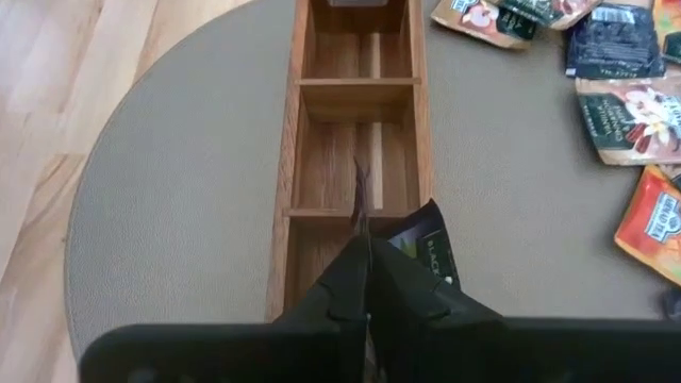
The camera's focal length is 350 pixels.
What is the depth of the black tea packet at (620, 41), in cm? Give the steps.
Real size ≈ 6.1 cm
Endpoints: (570, 41), (657, 41)
Apparent size = 657 - 570 = 87 px
Distance = focal length * real size / apparent size = 350 * 6.1 / 87 = 24.5 cm
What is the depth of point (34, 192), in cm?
23.0
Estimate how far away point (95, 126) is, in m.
0.25
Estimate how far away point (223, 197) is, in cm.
22.2
